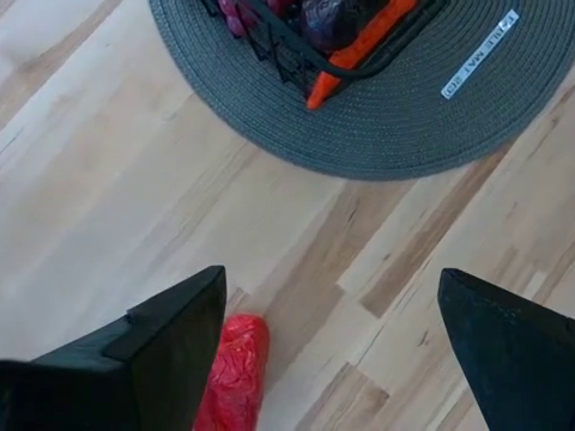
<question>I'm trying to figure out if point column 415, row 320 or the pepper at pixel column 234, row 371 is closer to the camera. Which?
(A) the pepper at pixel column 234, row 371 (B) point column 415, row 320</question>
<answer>(A)</answer>
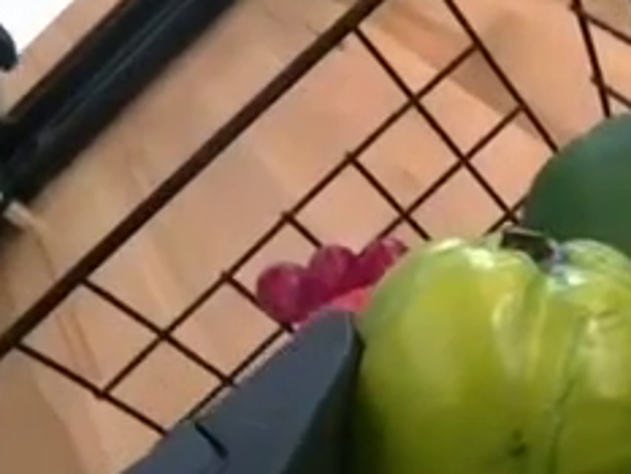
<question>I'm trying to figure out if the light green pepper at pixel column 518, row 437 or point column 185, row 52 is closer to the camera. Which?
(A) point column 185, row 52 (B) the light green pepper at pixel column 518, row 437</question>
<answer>(B)</answer>
